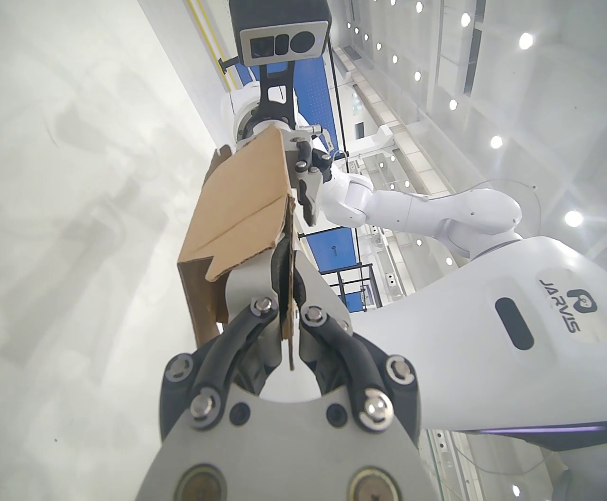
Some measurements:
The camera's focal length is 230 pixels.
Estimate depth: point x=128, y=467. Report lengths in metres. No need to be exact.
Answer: 0.21 metres
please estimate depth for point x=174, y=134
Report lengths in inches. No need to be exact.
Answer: 16 inches
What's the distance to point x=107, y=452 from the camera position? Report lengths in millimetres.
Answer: 191 millimetres
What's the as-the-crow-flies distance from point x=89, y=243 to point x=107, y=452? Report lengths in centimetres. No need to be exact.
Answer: 20 centimetres
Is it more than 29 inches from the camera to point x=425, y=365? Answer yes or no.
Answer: No
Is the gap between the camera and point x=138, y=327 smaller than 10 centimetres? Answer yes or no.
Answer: No
